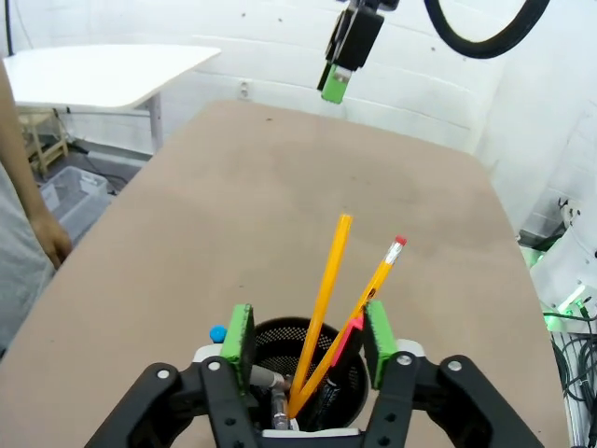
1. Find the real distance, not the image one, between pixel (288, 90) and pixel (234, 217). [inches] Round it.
approximately 52 inches
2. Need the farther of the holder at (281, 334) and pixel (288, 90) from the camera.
pixel (288, 90)
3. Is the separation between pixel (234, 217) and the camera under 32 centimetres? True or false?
false
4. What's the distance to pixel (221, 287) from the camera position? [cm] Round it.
approximately 33 centimetres
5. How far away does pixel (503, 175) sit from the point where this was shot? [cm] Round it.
approximately 152 centimetres
